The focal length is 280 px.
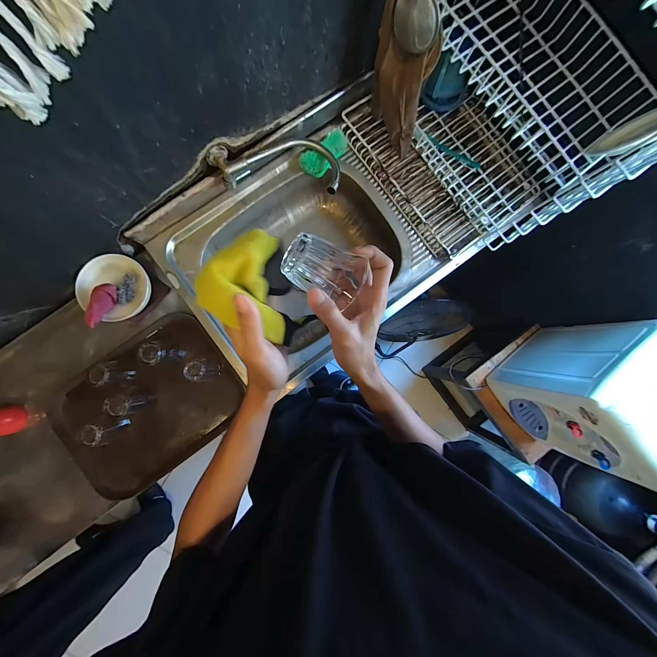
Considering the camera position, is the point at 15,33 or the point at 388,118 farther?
the point at 388,118

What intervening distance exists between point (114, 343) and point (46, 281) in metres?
0.177

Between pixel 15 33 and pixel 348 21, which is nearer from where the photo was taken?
pixel 15 33

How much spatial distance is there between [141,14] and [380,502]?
23.97 inches

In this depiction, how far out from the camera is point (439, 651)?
15.1 cm

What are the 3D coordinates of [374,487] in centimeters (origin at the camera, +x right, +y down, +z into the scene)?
(4.7, 16.2, 28.1)

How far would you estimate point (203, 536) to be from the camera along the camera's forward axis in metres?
0.325

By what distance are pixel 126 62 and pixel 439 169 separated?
24.87 inches

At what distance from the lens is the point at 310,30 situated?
48.2cm

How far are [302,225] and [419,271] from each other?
1.255 feet

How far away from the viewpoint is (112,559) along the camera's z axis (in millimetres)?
1051

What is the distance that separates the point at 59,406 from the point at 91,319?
0.250 meters

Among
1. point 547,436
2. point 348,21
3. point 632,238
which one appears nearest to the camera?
point 348,21

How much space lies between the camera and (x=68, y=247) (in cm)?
56.3

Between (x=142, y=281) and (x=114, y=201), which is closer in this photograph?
(x=114, y=201)

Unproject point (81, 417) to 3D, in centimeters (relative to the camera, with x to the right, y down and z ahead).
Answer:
(-58.6, 21.1, 65.4)

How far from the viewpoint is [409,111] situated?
591mm

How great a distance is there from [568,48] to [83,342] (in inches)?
45.42

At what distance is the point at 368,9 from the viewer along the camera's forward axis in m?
0.517

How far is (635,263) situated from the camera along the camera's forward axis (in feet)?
2.377

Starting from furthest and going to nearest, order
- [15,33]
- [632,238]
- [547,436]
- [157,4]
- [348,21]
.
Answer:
1. [547,436]
2. [632,238]
3. [348,21]
4. [157,4]
5. [15,33]

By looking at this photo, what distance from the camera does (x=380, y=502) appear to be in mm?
262

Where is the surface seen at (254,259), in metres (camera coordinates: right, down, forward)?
(-0.064, -0.059, 0.238)
